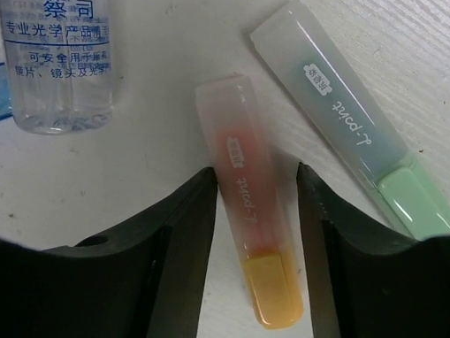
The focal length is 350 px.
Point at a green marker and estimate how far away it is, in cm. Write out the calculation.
Position in the image: (349, 130)
Edge pixels: (332, 147), (381, 110)
Apparent size = √((381 - 332)² + (147 - 110)²) = 61 px
Real size ≈ 2.3 cm
Depth = focal length × real size / apparent size = 350 × 2.3 / 61 = 13.2 cm
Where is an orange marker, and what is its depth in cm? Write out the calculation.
Position in the image: (247, 179)
Edge pixels: (226, 210), (278, 196)
Apparent size = √((278 - 226)² + (210 - 196)²) = 54 px
Real size ≈ 2.2 cm
Depth = focal length × real size / apparent size = 350 × 2.2 / 54 = 14.3 cm
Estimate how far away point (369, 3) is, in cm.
12.6
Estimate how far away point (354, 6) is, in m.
0.13
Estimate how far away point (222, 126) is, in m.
0.13
